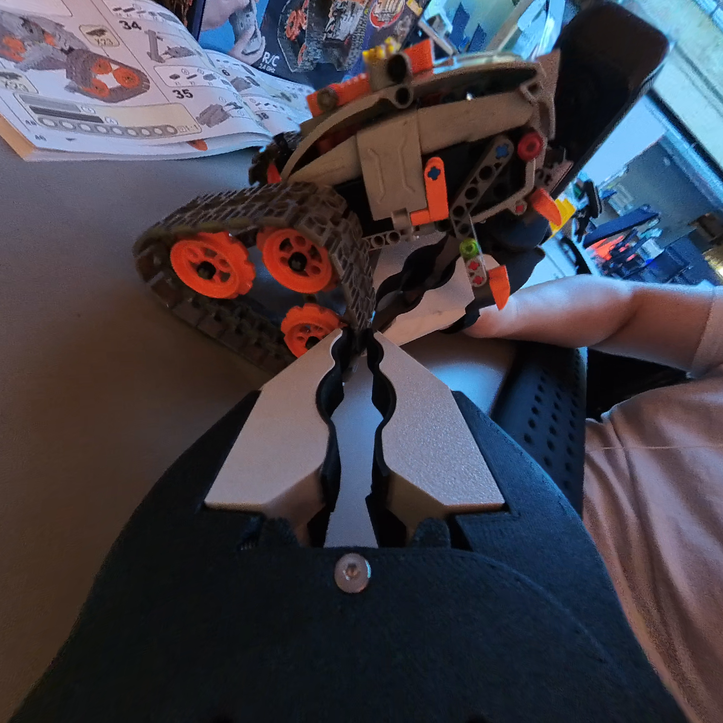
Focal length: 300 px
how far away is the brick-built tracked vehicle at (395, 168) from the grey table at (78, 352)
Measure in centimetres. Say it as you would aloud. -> fourteen centimetres
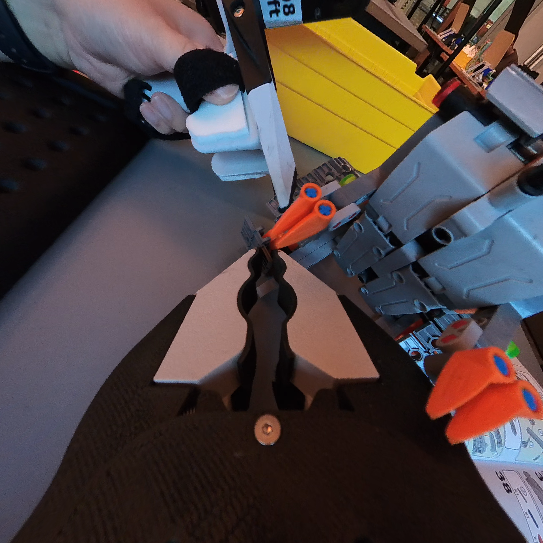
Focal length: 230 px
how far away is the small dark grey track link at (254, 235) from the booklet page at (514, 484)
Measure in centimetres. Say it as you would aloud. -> twenty-eight centimetres
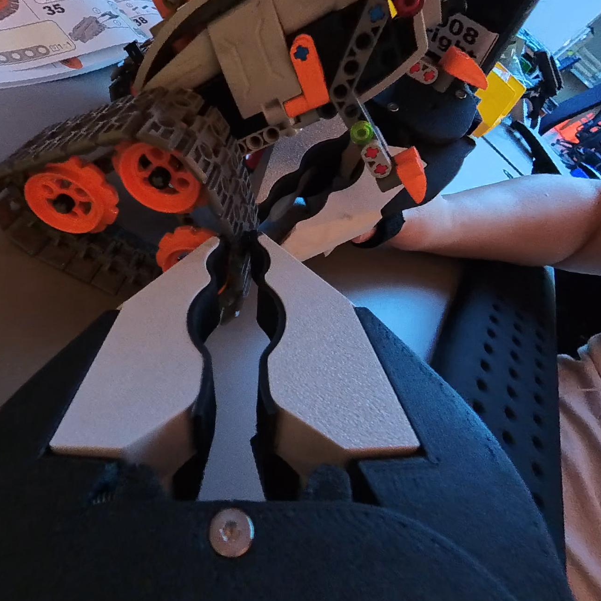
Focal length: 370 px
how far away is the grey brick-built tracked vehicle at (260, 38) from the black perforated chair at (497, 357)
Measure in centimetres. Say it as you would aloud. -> twenty-seven centimetres
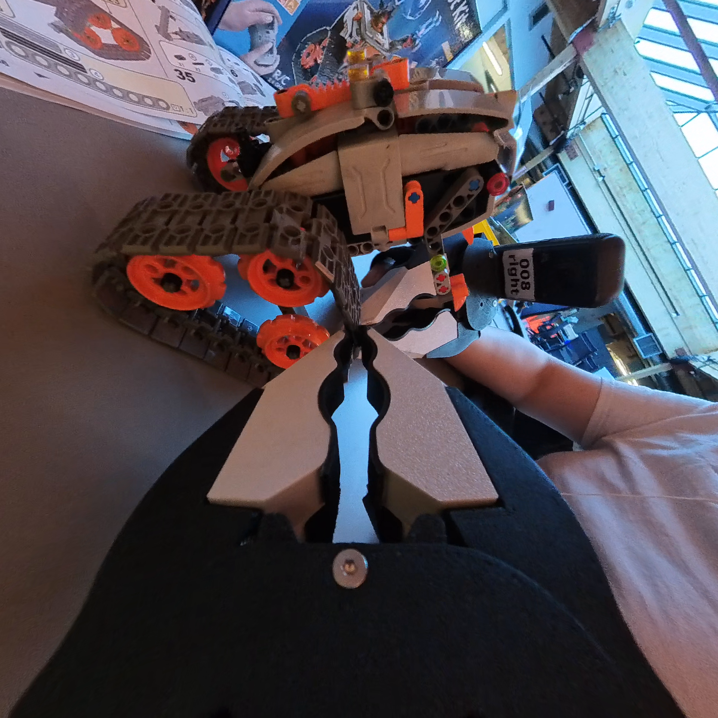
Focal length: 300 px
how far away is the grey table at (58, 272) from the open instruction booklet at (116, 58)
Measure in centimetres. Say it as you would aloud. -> sixteen centimetres
